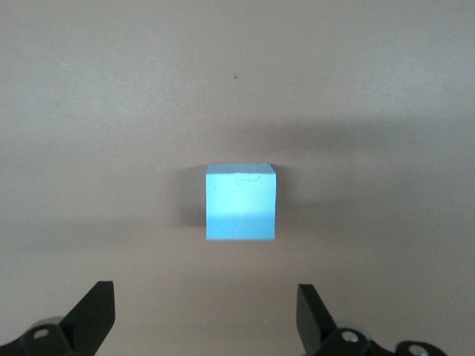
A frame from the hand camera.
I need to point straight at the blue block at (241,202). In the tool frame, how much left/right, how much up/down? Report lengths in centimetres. Move the gripper 2.3 cm to the right and 3.9 cm up.
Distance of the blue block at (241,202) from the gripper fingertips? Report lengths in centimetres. Looks like 11.0 cm.
